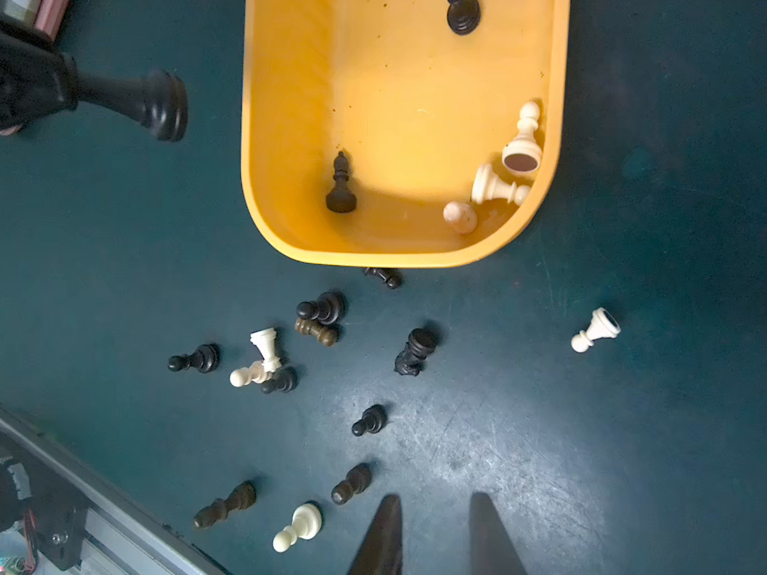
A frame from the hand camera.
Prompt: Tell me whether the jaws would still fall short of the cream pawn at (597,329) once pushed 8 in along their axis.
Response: No

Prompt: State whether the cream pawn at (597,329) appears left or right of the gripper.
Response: Right

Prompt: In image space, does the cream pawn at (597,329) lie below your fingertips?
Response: No

